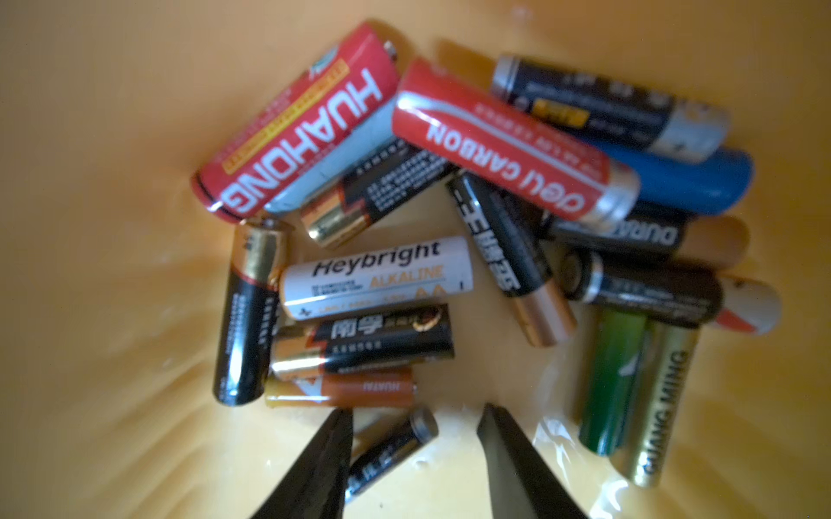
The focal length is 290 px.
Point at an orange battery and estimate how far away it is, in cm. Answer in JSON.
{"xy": [376, 388], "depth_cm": 8.4}
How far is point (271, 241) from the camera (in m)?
0.08
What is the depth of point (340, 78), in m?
0.06
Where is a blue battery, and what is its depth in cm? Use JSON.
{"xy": [702, 188], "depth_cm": 6.5}
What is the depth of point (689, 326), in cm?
7.5
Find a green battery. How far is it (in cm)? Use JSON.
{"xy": [621, 327], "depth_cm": 8.1}
